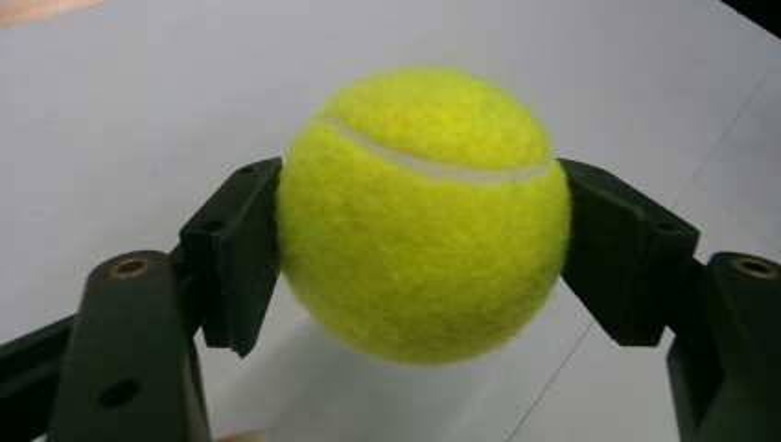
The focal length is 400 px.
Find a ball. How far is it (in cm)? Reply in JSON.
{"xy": [424, 216], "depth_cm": 7.7}
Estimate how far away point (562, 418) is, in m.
0.163
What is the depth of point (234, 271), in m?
0.077
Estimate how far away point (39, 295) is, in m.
0.146
